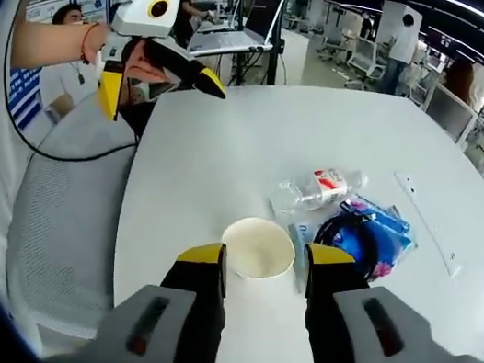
Question: Would the bottle @ 306,192 go between two walls 30 mm apart?
Answer: No

Question: How far does the bottle @ 306,192 lie from the point of view of this shot in millimetres? Leave out the unit.
Answer: 275

